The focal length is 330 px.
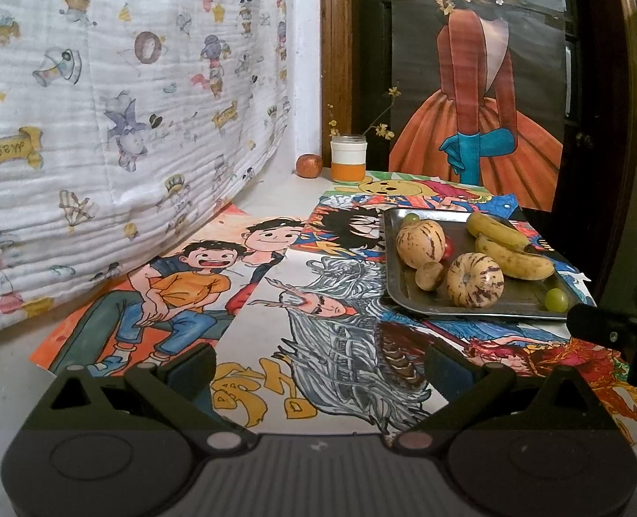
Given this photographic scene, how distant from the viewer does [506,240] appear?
1.201ft

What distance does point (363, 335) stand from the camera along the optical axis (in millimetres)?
233

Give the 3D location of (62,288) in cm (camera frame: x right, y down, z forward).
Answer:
(-20.6, 2.3, 20.2)

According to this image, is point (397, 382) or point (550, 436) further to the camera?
point (397, 382)

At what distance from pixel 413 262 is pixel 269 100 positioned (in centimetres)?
40.7

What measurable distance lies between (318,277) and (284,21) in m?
0.571

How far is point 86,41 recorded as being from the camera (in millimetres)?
166

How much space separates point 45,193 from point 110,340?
4.90 inches

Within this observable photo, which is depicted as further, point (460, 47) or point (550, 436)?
point (460, 47)

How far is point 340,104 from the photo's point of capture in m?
0.762

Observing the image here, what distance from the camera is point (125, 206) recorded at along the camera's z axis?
252 mm

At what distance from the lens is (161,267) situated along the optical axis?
32.8 centimetres

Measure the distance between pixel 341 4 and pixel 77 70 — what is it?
0.730 meters

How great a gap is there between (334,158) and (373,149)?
336 mm

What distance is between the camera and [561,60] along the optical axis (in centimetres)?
69.9

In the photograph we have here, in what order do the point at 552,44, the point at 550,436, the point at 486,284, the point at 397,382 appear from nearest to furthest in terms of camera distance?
the point at 550,436, the point at 397,382, the point at 486,284, the point at 552,44

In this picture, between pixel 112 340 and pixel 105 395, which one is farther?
pixel 112 340

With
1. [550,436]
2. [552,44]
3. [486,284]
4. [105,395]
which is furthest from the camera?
[552,44]

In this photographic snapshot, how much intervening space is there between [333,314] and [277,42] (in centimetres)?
55.1

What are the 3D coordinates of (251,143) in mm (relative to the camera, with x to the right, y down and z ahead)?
(-114, -196, 522)

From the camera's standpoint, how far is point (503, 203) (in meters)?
0.535

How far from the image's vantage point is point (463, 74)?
82.7cm

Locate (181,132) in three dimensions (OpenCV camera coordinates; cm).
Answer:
(-15.1, -14.0, 31.7)
